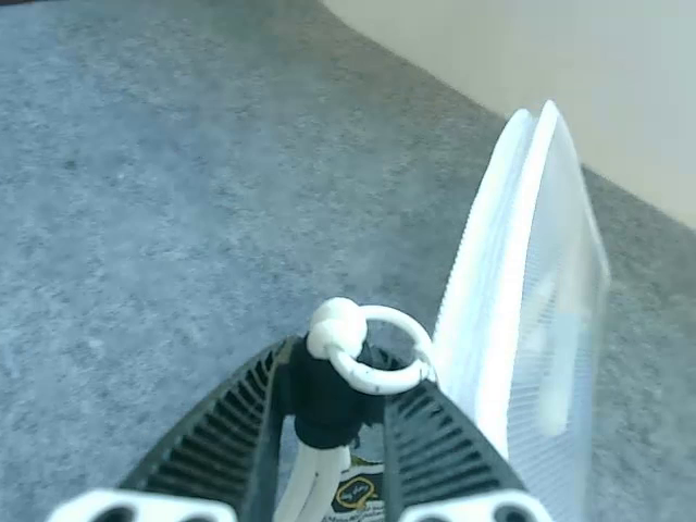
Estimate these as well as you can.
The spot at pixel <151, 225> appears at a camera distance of 0.276 meters.
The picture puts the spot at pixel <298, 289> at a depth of 0.261 meters.
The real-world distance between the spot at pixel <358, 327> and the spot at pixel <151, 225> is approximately 0.201 meters.
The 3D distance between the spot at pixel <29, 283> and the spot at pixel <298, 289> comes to 0.128 meters.
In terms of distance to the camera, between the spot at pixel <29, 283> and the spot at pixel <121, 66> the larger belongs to the spot at pixel <121, 66>.
